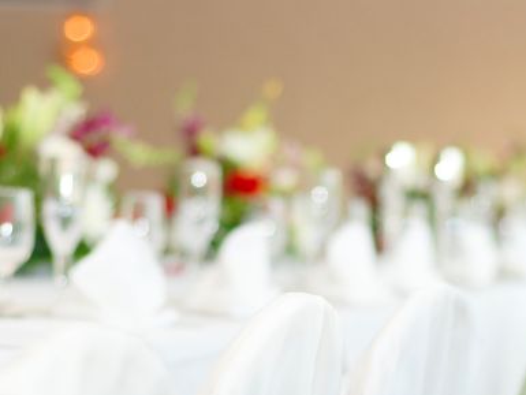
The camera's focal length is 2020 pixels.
Please compare the spot at [101, 354] and the folded white napkin at [120, 280] and say which is nearer to the camera.
Answer:
the spot at [101, 354]
At what distance from the camera does the wine glass at [63, 212] appear?
Answer:
roughly 3.00 meters
Estimate the distance between the camera and the spot at [149, 383].
Answer:
roughly 1.85 meters
